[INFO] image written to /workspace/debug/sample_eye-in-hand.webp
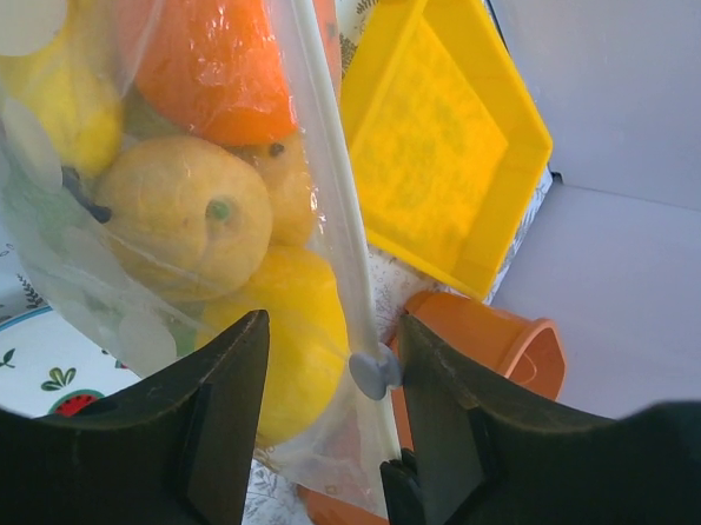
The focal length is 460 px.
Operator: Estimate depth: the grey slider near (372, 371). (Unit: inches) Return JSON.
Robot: {"result_in": 5}
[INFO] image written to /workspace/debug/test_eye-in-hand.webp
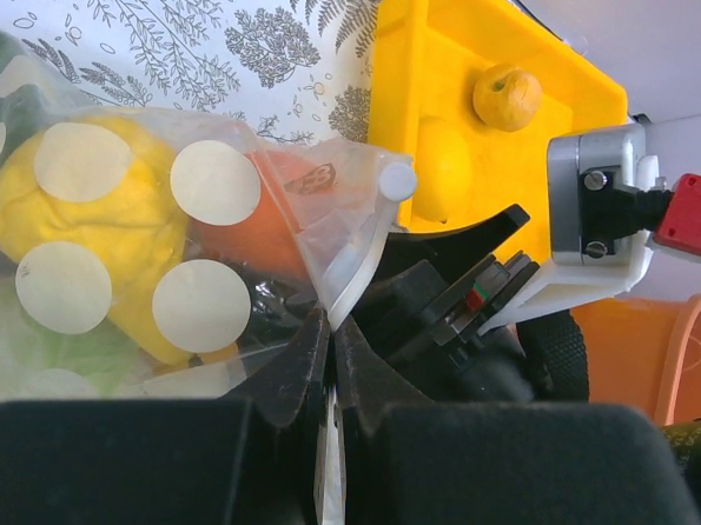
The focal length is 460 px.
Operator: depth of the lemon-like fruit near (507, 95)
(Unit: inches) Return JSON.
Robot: {"result_in": 17}
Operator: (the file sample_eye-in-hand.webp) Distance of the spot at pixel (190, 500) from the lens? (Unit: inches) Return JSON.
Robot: {"result_in": 3}
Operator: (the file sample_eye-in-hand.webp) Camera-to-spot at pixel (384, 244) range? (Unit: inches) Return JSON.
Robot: {"result_in": 17}
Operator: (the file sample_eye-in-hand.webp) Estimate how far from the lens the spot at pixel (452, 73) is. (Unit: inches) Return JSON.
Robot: {"result_in": 21}
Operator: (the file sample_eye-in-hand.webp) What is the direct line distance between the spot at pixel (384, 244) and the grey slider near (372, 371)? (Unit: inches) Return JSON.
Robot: {"result_in": 12}
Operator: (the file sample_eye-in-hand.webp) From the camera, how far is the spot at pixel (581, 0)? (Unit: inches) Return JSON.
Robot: {"result_in": 20}
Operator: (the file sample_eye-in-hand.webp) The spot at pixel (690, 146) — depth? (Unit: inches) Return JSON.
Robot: {"result_in": 25}
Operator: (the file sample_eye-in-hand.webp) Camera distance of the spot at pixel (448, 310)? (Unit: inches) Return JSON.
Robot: {"result_in": 23}
